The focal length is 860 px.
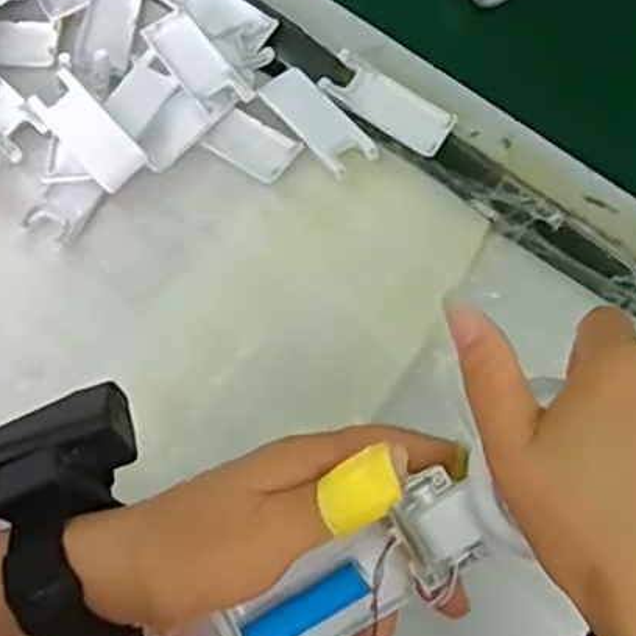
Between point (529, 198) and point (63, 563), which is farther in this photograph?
point (529, 198)

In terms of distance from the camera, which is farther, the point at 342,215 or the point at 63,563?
the point at 342,215

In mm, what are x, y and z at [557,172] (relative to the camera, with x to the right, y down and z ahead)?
(180, -109, 632)

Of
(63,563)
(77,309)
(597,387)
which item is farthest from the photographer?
(77,309)

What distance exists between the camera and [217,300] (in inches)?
24.05

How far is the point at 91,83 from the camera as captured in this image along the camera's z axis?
63.2cm

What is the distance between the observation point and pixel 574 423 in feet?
0.93

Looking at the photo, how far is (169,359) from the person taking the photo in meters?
0.60

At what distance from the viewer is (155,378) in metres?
0.60

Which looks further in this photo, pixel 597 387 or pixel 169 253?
pixel 169 253

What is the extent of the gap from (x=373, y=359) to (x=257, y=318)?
85 mm

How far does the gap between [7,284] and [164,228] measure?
113 mm

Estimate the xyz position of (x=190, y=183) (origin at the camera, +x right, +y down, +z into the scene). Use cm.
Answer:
(-9.2, -9.8, 62.4)

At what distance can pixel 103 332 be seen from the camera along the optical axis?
1.985 feet

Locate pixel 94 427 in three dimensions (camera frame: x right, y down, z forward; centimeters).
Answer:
(-8.6, 4.1, 34.8)

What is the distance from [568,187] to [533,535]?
40.5cm

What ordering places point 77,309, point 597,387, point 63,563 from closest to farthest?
point 597,387 < point 63,563 < point 77,309

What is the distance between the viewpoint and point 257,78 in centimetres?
65.5

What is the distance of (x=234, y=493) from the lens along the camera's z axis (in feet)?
1.05

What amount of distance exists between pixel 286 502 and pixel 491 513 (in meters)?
0.07

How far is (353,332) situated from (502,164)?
171mm

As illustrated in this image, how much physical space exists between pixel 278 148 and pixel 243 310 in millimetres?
119

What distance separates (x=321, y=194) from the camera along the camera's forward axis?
0.62 metres
